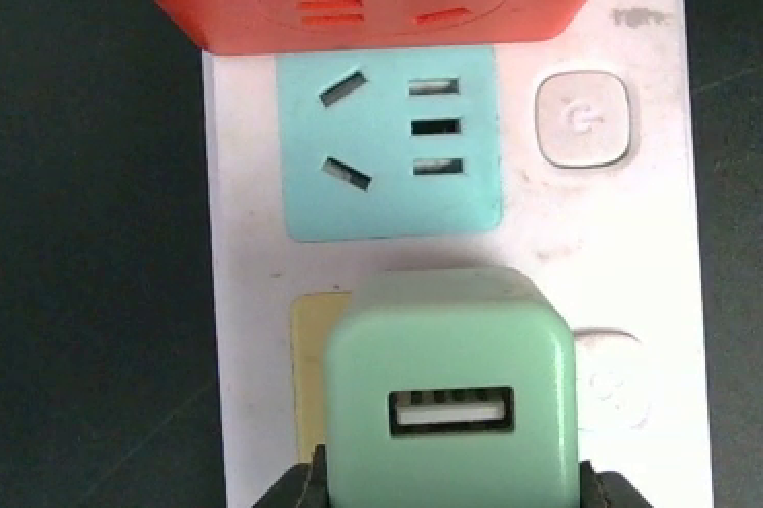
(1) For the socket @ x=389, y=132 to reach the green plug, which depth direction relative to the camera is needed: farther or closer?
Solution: Closer
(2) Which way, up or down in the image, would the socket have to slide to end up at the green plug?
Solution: Down
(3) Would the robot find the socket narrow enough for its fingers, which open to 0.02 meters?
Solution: No
